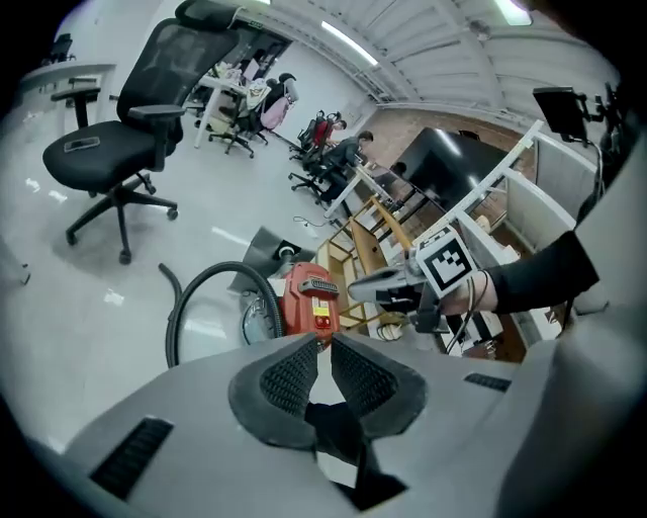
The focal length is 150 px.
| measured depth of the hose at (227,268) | 0.502 meters. |
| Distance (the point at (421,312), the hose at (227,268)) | 0.582 meters. |
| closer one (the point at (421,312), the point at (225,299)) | The point at (421,312). |
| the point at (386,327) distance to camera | 0.944 meters. |
